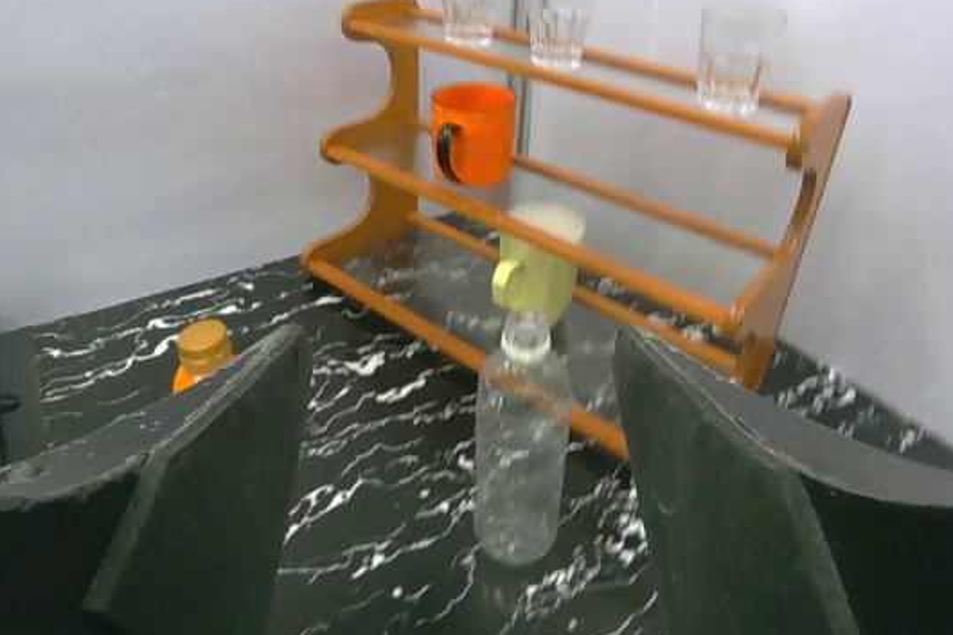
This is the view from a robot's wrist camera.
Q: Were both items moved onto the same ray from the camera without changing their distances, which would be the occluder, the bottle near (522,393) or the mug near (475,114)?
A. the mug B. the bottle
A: B. the bottle
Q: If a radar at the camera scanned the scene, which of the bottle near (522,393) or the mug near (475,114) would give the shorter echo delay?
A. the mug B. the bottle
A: B. the bottle
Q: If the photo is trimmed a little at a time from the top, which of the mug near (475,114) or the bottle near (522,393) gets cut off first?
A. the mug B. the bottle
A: A. the mug
